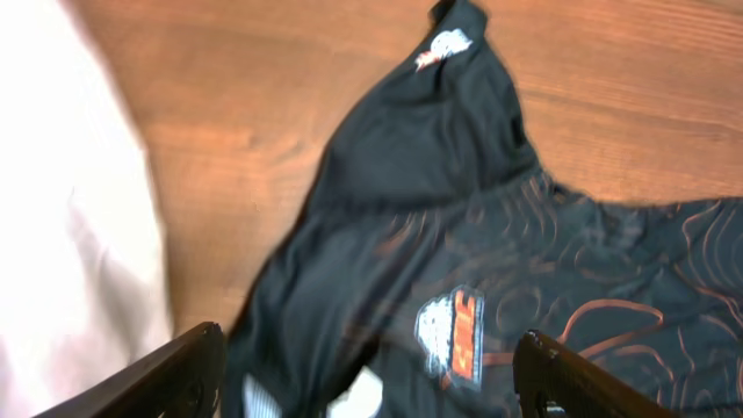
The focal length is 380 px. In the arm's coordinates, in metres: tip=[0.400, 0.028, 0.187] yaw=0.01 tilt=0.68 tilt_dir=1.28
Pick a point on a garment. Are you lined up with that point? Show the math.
Garment: at (447, 253)
Going straight down, the gripper lands at: (310, 301)
Offset right in the picture ≈ 0.110 m
Offset up in the picture ≈ 0.038 m
Picture right, in the arm's axes = (cos(yaw), sin(yaw)) = (cos(0.01), sin(0.01)) = (1.000, 0.010)
Picture up, in the arm's axes = (-sin(yaw), cos(yaw)) = (-0.010, 1.000)
Move = offset right × picture right + offset up × picture up = 0.110 × (1.000, 0.010) + 0.038 × (-0.010, 1.000) = (0.110, 0.039) m
Target = tip + move = (0.400, 0.028) + (0.110, 0.039) = (0.510, 0.067) m
Distance to move = √(0.110² + 0.039²) = 0.117 m
Lined up (within 0.02 m)? 0.117 ≥ 0.02, so no
